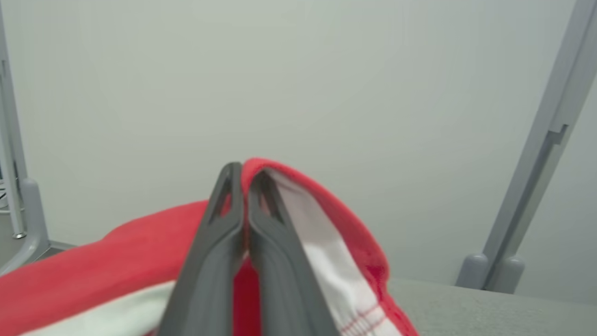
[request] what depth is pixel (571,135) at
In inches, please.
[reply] The depth is 23.1 inches.
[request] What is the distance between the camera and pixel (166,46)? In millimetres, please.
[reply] 545 millimetres from the camera.
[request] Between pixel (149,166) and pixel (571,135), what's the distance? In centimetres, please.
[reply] Best guess: 74.6 centimetres.
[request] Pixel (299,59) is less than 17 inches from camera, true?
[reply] no
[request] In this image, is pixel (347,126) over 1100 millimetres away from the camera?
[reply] no
